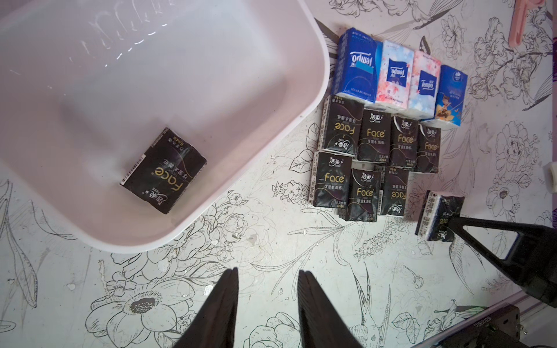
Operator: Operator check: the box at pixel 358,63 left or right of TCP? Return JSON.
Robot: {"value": "right"}
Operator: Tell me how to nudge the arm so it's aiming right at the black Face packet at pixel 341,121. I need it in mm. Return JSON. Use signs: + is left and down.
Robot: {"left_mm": -86, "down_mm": -32}
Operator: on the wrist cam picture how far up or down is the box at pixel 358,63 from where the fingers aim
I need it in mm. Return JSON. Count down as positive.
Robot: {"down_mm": -90}
